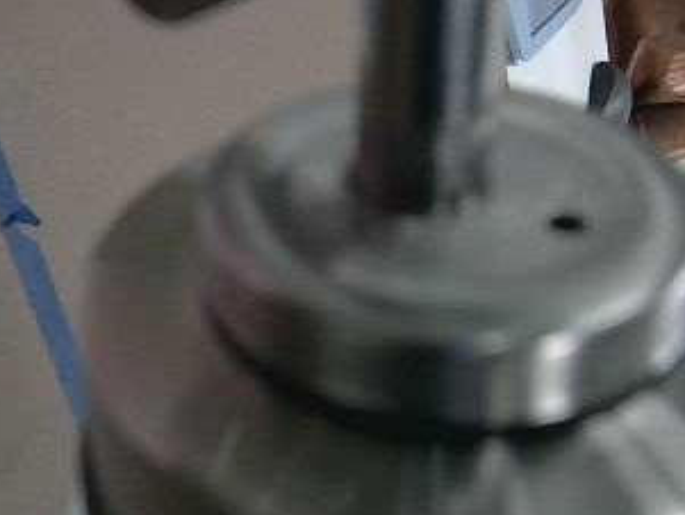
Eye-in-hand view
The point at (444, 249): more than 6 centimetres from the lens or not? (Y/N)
Y
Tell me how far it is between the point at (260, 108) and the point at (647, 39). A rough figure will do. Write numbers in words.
One hundred eighteen centimetres
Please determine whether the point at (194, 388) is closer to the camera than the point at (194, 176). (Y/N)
Y
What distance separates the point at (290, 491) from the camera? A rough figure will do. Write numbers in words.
Twelve centimetres
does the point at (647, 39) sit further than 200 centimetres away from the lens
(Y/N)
N
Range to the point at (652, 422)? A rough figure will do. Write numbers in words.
Thirteen centimetres
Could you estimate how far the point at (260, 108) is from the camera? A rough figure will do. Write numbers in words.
Thirty-eight centimetres
